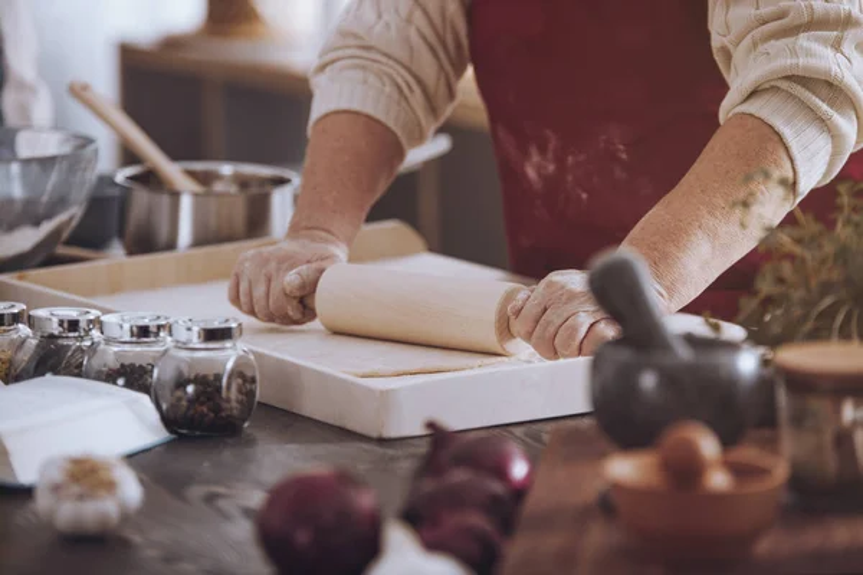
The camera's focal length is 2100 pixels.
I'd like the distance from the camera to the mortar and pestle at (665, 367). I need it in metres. I'd say 1.41 meters.
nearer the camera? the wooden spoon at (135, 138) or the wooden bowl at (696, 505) The wooden bowl is closest.
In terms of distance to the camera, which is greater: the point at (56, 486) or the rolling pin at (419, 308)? That would be the rolling pin at (419, 308).
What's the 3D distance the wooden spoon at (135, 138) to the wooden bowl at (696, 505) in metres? Roughly 1.36 meters in a straight line.
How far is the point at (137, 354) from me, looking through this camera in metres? The point at (137, 354) sits about 1.75 meters away.
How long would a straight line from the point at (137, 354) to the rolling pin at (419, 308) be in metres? Looks like 0.32 meters.
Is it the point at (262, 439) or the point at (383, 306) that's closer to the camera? Closer: the point at (262, 439)
